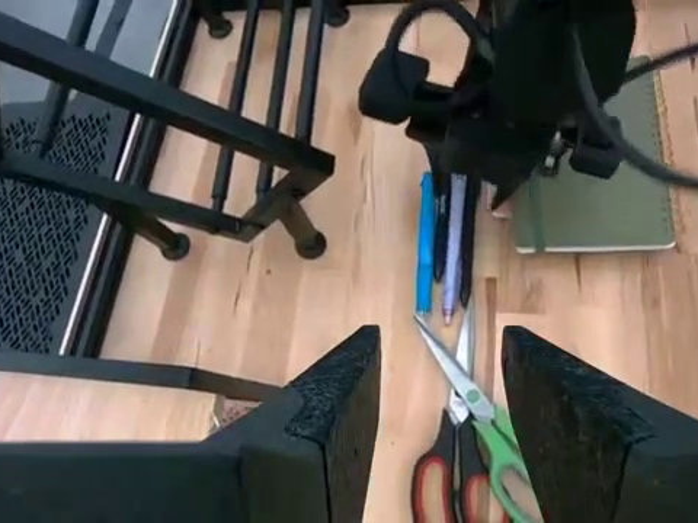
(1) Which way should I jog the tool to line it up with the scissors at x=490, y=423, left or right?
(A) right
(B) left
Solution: A
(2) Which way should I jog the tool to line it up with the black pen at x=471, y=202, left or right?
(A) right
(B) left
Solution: A
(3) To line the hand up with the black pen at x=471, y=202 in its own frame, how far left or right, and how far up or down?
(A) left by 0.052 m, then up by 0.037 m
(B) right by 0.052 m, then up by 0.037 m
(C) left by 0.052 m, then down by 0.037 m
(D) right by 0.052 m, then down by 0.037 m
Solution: D
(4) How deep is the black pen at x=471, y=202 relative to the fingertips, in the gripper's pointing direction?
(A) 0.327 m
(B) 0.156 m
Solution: A
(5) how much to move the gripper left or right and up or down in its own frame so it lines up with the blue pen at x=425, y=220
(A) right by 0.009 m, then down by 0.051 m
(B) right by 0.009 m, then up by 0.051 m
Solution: A
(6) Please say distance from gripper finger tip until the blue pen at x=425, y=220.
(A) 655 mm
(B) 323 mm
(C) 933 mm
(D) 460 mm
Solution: B
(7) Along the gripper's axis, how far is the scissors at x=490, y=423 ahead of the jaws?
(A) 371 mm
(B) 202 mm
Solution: B
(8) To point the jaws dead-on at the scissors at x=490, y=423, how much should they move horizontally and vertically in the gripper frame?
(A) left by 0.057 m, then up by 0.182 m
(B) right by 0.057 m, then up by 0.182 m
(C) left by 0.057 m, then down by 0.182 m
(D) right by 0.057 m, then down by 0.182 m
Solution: D
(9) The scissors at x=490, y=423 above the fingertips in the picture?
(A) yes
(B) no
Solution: B
